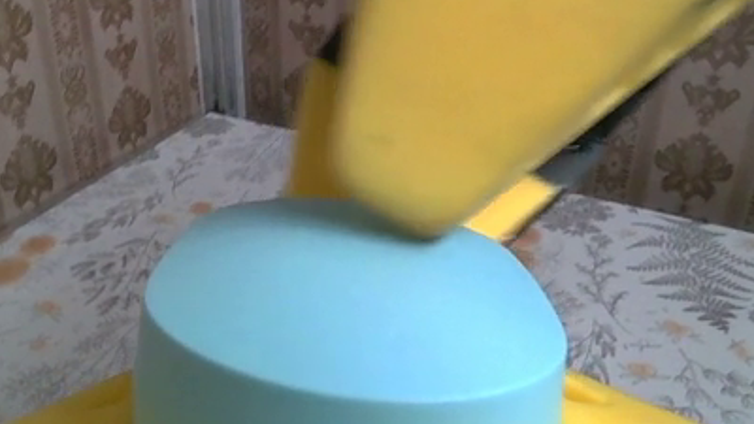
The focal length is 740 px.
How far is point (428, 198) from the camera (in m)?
0.072
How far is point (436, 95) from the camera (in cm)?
7.1
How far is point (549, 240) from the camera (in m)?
0.626
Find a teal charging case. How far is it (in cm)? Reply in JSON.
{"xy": [347, 383], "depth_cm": 5.2}
